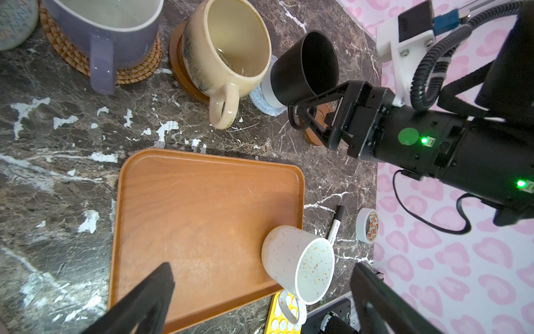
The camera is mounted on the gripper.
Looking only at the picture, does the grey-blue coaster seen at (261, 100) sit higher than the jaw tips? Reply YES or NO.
YES
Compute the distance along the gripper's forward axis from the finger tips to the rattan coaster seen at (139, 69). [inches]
7.7 in
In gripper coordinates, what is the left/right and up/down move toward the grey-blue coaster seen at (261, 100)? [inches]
right 0.2 in, up 1.4 in
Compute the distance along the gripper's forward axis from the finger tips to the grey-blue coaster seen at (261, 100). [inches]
11.2 in
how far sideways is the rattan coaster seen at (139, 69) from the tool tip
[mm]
left 144 mm
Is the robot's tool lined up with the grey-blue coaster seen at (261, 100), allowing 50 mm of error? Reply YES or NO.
YES
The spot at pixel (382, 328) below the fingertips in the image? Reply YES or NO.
YES
